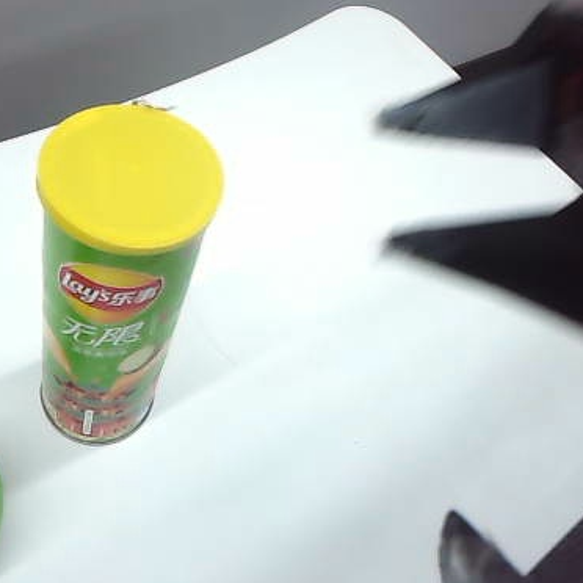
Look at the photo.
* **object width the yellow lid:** 0.069 metres
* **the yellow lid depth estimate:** 0.269 metres
